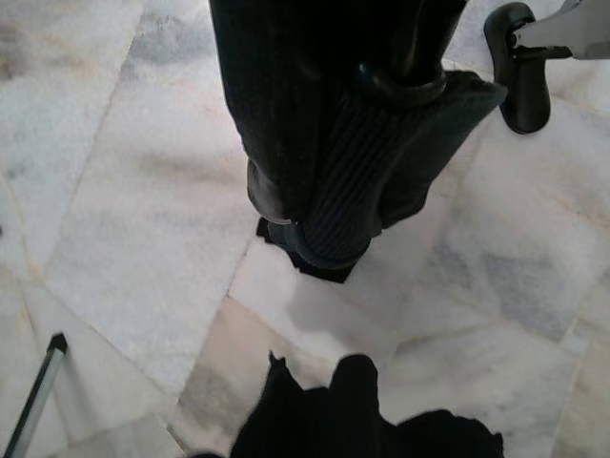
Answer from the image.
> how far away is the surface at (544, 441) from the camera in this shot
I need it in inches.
The surface at (544, 441) sits about 22.3 in away.
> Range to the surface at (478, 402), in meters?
I'd say 0.568 m.
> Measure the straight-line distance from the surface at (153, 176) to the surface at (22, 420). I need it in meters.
roughly 0.418 m
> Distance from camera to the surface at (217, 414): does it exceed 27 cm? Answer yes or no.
yes
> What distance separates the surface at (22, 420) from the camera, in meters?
Its depth is about 0.567 m.
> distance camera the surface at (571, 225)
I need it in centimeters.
About 53.9 cm.
